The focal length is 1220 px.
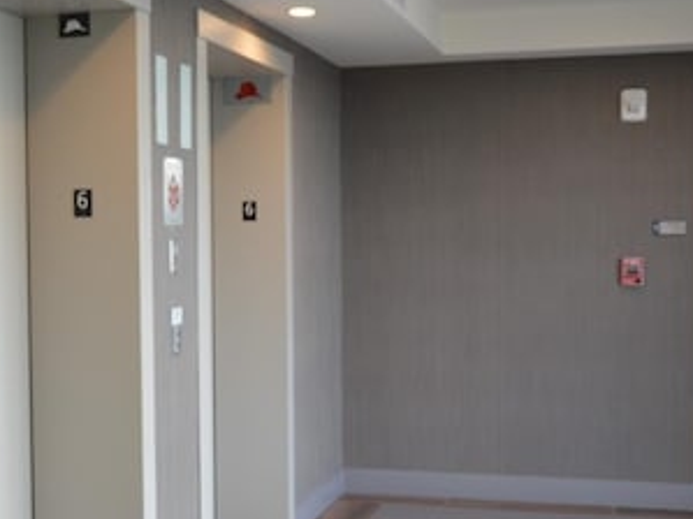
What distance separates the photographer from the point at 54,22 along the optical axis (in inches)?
168

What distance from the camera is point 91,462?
14.0 ft

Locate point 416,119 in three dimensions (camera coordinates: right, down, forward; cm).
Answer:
(41, -83, 734)

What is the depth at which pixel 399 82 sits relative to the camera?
7357 millimetres

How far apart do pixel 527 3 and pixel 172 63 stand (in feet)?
8.86

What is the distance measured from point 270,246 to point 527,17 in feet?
6.41

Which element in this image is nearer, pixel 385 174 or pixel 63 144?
pixel 63 144

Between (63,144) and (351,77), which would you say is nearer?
(63,144)

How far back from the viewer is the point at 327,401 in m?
7.08

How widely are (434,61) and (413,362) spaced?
1.78 m

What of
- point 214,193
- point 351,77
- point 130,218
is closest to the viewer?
point 130,218

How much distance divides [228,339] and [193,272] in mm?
1500

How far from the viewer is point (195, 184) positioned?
488 cm

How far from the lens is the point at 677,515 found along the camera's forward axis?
6931mm

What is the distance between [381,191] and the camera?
7.40m

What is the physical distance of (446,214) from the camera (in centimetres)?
732

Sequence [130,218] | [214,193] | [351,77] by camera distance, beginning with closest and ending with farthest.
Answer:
1. [130,218]
2. [214,193]
3. [351,77]

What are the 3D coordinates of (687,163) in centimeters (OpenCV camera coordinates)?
(190, -54, 701)

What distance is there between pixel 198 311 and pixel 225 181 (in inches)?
59.5

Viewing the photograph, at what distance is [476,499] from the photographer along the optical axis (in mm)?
7262

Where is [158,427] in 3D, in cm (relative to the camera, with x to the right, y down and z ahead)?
(-69, 62, 443)

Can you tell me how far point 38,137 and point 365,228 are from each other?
3384 millimetres

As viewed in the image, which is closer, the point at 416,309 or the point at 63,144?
the point at 63,144
